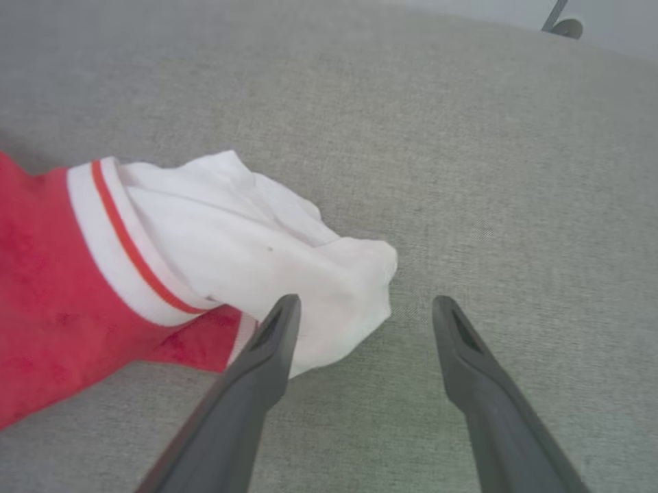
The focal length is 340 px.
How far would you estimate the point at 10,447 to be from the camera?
0.145 metres

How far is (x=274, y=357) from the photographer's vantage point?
0.083m

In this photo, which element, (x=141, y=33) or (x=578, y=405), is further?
(x=141, y=33)

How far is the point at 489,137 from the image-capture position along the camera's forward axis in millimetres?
203

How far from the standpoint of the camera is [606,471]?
141 millimetres

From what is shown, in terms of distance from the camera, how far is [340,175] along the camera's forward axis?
187 millimetres

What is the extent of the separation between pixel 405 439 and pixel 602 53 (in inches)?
13.04

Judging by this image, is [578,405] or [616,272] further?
[616,272]

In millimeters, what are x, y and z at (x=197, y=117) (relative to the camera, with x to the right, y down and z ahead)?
(-75, -74, 199)

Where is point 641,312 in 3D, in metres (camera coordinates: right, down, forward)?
(0.172, 0.037, 0.167)

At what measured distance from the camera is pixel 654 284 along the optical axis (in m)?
0.173

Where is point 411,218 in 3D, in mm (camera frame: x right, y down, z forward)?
(45, -15, 179)

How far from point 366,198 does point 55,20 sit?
0.247 m

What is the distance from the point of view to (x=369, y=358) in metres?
0.155

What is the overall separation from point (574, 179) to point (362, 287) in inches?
6.54

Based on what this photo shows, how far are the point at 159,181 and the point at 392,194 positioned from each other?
111 millimetres

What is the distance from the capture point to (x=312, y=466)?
14.2 centimetres

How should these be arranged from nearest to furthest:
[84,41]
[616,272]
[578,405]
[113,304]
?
[113,304]
[578,405]
[616,272]
[84,41]

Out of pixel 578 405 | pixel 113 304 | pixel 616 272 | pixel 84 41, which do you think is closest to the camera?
pixel 113 304

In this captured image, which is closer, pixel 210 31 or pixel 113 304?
pixel 113 304

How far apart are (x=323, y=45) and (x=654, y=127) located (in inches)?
9.76

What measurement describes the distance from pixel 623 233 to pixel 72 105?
331 millimetres

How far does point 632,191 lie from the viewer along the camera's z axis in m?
0.196
